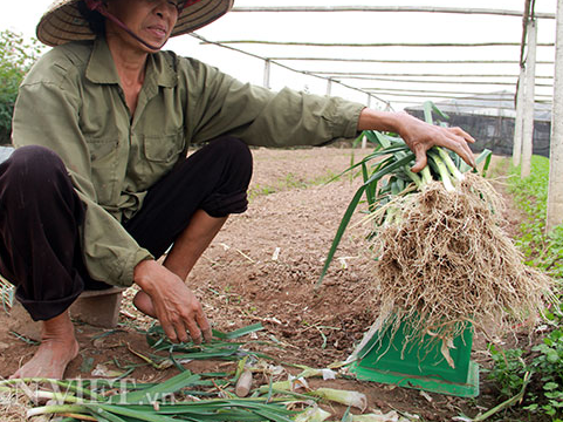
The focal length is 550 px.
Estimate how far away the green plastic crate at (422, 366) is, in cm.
168.6
